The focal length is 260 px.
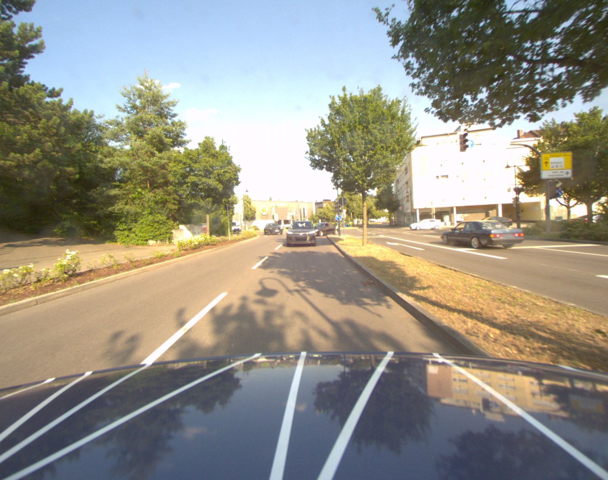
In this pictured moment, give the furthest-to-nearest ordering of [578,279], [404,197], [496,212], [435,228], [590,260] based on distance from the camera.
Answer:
[404,197]
[496,212]
[435,228]
[590,260]
[578,279]

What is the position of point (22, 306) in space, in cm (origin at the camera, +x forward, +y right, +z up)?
(531, -571, -133)

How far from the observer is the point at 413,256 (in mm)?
11056

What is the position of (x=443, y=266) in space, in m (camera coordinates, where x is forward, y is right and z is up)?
(8.81, 4.73, -0.89)

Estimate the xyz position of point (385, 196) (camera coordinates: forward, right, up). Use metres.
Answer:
(59.38, 18.99, 10.23)

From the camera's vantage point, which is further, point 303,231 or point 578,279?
point 303,231

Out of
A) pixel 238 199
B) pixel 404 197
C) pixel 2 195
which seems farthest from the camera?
pixel 404 197

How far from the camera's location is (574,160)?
17.0 metres

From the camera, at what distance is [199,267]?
10192 mm

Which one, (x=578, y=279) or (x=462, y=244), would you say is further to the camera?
(x=462, y=244)

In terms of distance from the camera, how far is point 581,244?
43.1 ft

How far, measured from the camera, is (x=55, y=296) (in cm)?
597

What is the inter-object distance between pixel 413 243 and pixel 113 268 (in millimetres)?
16098

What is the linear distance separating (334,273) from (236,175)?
11115 mm

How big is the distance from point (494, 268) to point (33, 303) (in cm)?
1214

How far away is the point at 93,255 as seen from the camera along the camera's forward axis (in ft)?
43.3

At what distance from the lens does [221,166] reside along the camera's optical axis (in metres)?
15.1

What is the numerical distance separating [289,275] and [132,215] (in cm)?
1331

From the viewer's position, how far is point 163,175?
15.8 m

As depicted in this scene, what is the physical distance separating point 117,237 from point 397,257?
56.8ft

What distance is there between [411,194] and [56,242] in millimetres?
47348

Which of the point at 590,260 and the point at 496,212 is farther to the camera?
the point at 496,212

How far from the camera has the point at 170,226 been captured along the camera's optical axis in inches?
697
